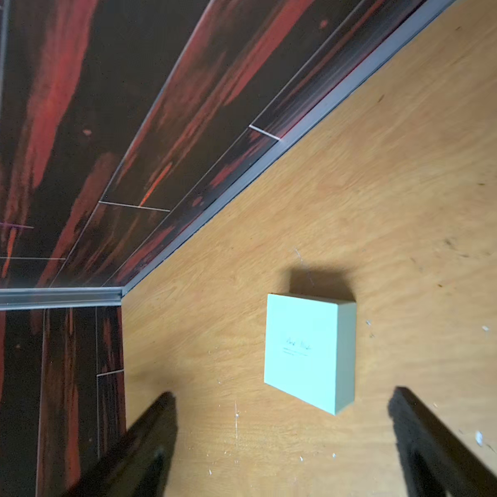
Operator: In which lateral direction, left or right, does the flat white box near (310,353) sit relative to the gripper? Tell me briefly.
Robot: Right, I think.
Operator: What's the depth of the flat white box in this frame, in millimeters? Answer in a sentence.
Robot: Its depth is about 267 mm.
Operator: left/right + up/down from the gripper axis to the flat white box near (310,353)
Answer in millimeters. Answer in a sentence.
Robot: Go 28 mm to the right and 116 mm down.
